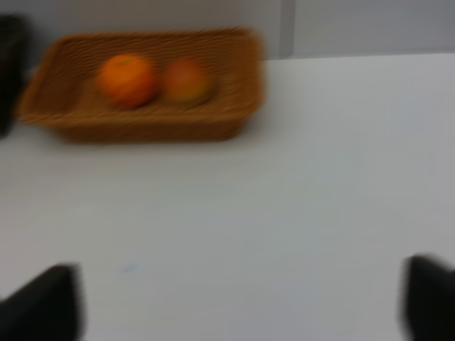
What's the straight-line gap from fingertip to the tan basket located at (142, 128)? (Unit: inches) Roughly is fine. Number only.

17

